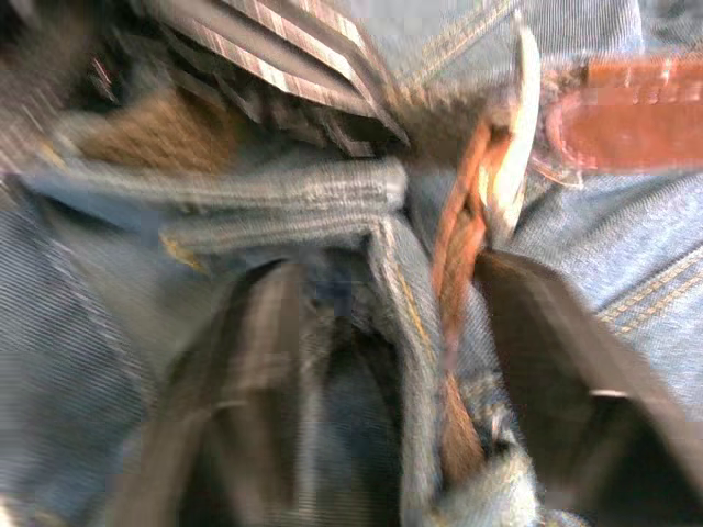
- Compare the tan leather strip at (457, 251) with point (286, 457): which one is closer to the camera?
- point (286, 457)
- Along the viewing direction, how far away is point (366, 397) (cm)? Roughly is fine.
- 10 cm
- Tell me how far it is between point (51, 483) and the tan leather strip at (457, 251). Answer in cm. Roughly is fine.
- 11 cm
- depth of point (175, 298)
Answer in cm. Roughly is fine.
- 12 cm
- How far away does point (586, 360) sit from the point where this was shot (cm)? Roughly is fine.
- 6 cm
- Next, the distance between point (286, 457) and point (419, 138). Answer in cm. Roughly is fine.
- 9 cm
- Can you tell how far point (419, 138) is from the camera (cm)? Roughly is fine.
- 12 cm
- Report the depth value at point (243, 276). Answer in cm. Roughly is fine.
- 10 cm
